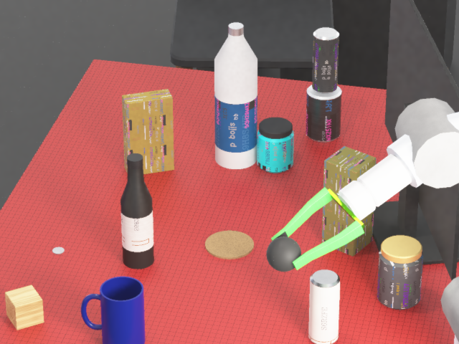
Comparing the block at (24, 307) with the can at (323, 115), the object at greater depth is the can.
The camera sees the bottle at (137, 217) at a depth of 3.4 metres.
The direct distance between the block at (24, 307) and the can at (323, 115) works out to 0.9 metres.
